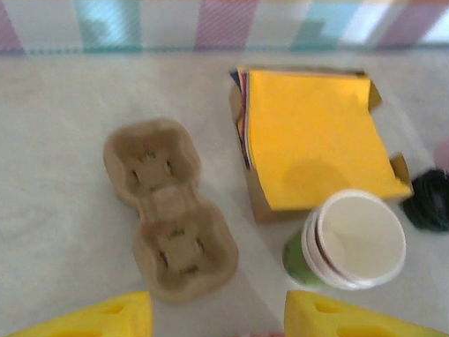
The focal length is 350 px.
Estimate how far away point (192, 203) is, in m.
0.401
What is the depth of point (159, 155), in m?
0.449
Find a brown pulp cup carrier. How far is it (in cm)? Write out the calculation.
Position in the image: (183, 248)
Endpoints: (132, 124), (203, 294)
Size in pixels = √((203 − 132)² + (294 − 124)²) = 184 px
Actual size ≈ 21.3 cm
Distance = focal length × actual size ÷ size in pixels = 350 × 21.3 ÷ 184 = 40.5 cm
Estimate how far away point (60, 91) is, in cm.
48.9
